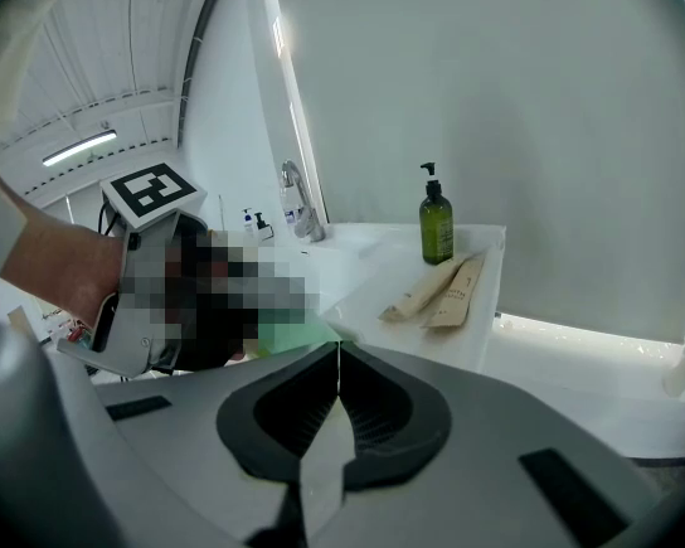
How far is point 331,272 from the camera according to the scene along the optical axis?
1.696ft

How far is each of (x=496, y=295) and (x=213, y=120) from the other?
75.59 inches

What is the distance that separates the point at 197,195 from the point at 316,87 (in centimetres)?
87.7

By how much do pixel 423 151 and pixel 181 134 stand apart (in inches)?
165.38

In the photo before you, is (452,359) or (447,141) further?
(447,141)

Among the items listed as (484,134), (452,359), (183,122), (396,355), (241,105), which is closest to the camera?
(396,355)

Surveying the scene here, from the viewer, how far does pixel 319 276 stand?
1.840ft

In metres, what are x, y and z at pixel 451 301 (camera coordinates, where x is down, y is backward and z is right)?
(0.035, -0.210, 0.129)

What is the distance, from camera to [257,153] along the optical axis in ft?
2.54

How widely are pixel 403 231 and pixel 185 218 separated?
421mm

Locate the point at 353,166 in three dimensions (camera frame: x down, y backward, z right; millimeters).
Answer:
(-426, -690, 44)

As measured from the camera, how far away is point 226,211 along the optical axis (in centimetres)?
153.7

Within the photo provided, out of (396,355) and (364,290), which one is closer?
(396,355)

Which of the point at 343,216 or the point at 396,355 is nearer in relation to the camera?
the point at 396,355

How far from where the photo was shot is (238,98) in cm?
69.7

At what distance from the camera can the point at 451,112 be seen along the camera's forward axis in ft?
1.23

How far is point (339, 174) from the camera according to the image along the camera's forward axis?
75.6cm

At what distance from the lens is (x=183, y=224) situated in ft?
0.35

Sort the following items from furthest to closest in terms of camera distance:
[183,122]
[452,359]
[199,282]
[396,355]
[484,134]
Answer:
[183,122] → [484,134] → [452,359] → [199,282] → [396,355]

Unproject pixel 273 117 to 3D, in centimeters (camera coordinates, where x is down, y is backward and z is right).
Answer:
(-68.1, -65.0, -30.5)

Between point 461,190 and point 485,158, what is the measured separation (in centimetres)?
11.5

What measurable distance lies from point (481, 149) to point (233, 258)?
1.976 feet

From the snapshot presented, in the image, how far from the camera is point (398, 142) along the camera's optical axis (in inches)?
20.63
